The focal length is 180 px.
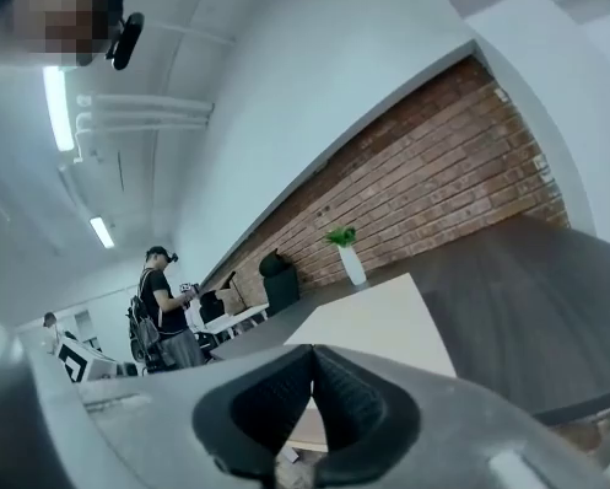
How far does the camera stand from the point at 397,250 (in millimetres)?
887

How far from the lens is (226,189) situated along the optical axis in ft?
5.54

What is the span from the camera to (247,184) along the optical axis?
1438 mm

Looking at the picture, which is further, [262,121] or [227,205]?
[227,205]

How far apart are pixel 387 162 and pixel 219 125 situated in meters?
1.67

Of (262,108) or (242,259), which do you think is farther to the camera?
(242,259)

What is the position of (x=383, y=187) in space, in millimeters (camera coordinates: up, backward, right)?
(290, -869, 393)

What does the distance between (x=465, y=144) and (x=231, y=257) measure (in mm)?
2390

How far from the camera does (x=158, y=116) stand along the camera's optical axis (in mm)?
1391

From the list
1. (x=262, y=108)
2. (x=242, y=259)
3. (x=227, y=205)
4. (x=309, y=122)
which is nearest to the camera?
(x=309, y=122)

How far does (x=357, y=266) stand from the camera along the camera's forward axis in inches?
32.41

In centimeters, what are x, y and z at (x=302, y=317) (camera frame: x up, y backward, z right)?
(-28.7, -69.6, -1.1)

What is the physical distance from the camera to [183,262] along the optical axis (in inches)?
150.63

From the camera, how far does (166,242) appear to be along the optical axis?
175.77 inches

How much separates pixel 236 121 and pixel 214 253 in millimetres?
1578

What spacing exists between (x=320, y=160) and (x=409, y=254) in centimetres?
69.4

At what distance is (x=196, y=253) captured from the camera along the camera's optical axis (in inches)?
111.80

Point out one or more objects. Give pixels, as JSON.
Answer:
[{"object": "board", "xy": [381, 312]}, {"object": "person", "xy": [158, 304]}]
